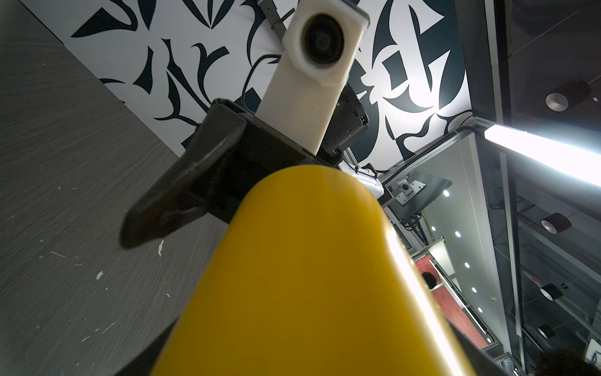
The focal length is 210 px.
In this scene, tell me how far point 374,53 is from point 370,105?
14.4cm

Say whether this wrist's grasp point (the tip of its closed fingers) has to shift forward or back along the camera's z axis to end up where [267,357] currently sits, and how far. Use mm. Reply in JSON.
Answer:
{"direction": "back", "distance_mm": 47}

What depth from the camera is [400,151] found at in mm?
804

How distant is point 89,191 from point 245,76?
459mm

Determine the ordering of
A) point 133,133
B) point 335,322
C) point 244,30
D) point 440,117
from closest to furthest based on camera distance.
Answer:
point 335,322 → point 133,133 → point 244,30 → point 440,117

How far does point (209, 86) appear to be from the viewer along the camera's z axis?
0.639 meters

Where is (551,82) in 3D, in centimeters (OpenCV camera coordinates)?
(180.6, -67.7, 153.7)

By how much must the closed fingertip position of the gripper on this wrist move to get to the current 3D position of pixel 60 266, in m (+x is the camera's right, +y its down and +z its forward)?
(-0.344, 0.062, 0.197)

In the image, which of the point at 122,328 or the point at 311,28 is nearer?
the point at 311,28

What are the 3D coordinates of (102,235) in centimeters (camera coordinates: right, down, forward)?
(-35.0, 8.8, 35.8)

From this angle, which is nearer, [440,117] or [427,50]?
[427,50]

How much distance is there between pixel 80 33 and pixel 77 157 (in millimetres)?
390

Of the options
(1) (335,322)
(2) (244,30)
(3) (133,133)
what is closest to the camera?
(1) (335,322)

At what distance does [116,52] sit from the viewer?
1.874 ft

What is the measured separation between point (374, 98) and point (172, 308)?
29.54 inches

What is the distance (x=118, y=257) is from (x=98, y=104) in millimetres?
358

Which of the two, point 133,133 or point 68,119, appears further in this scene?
point 133,133

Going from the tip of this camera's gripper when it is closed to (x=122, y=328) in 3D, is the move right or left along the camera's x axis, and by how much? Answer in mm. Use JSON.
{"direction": "left", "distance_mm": 280}

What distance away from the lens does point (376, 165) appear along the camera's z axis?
0.817 m

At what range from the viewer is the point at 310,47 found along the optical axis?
0.352 ft

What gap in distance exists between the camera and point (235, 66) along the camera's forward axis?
24.56 inches

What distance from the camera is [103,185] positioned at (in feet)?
1.321

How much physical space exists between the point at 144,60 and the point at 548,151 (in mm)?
1104

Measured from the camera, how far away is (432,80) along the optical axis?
0.697 meters

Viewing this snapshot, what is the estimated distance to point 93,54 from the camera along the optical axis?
566 mm

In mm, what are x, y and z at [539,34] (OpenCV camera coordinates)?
(1666, -979, 1488)

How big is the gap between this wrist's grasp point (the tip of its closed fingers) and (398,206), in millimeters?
805
